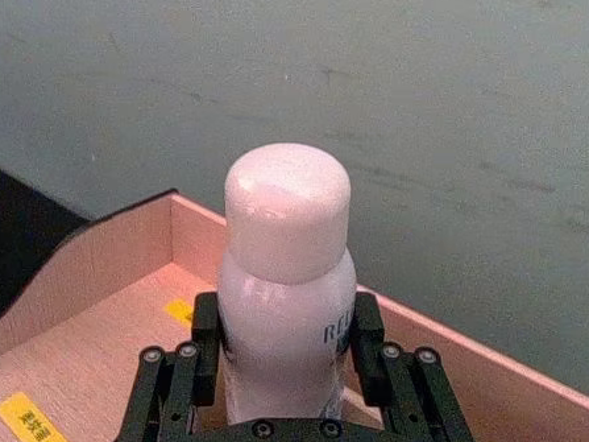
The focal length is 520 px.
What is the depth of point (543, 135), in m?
0.271
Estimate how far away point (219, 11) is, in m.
0.381
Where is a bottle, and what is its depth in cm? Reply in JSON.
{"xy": [286, 279], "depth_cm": 13.3}
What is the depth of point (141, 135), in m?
0.482
